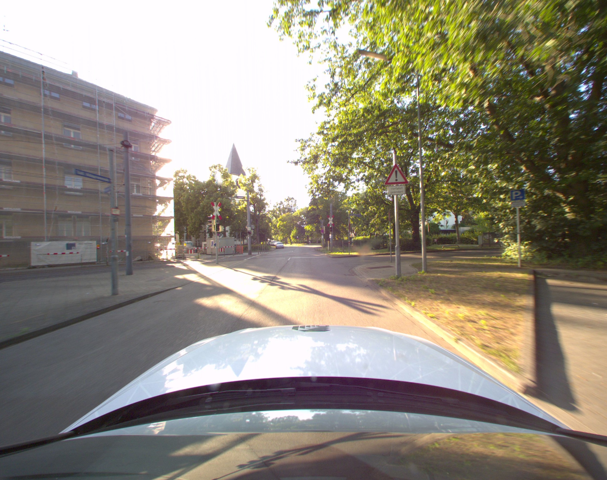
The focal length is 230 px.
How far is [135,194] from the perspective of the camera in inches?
849

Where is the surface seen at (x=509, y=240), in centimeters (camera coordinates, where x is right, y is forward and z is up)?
(956, 1078, -7)

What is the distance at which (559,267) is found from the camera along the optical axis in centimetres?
815

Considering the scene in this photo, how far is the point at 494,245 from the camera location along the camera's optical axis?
21.7 meters

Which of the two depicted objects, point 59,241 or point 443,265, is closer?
point 443,265

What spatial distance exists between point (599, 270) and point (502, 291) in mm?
5073

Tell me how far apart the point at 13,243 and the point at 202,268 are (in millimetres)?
15732

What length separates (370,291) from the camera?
21.6 feet

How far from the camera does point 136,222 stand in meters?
22.8

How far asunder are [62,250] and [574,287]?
28.4 metres

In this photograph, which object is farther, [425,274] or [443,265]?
[443,265]

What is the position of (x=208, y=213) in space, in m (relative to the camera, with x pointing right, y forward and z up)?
(-18.11, 41.45, 4.53)

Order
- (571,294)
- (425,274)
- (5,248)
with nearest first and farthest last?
(571,294) < (425,274) < (5,248)

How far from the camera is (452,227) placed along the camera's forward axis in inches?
2191

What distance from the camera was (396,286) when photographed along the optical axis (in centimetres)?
688

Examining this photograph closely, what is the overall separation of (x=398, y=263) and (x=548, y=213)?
645 cm

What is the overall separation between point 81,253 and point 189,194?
2921 centimetres

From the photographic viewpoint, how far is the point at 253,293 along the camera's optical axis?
22.8ft

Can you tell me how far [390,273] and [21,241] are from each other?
88.2 ft

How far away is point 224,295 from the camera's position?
268 inches

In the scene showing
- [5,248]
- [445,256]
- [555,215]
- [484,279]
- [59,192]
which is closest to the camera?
[484,279]

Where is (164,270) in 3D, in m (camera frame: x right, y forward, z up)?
(-8.47, 13.48, -1.88)

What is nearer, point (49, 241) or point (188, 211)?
point (49, 241)
